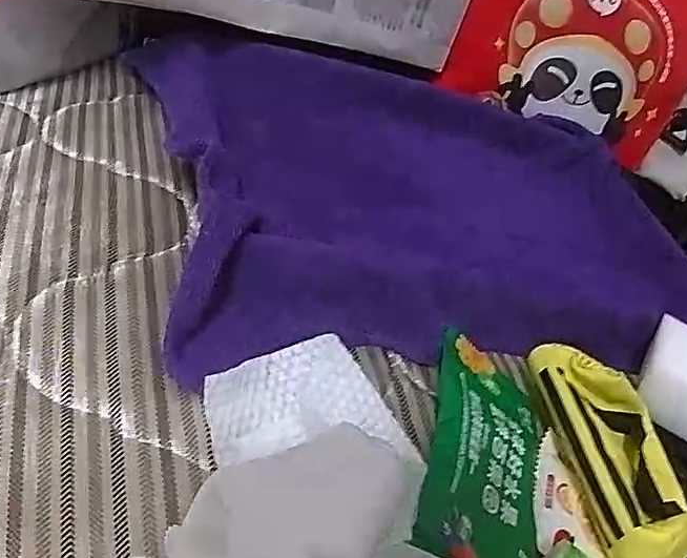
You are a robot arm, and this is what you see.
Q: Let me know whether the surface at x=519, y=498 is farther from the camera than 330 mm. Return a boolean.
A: false
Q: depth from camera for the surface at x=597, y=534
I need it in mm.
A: 230 mm
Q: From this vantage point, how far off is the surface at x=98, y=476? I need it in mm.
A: 189 mm
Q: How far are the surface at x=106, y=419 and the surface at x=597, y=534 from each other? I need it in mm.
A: 194 mm
